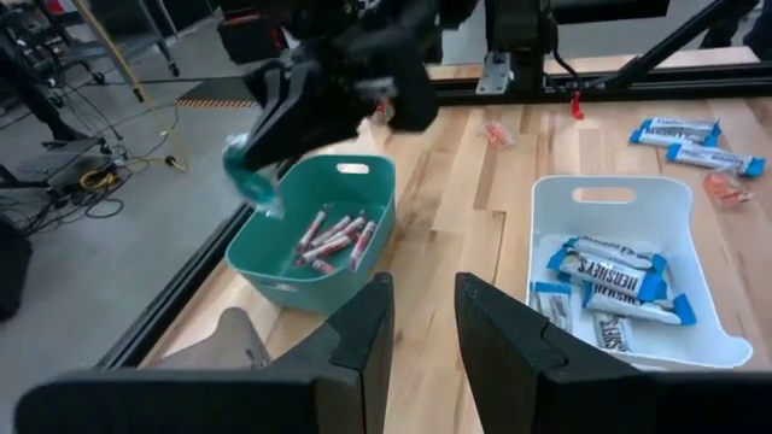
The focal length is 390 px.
Would the part of the white plastic bin at x=644, y=223 survive a crop that discards the right half of the image?

No.

If this photo were flipped left to right, which half would the part of the white plastic bin at x=644, y=223 appear in, right or left?

Left.

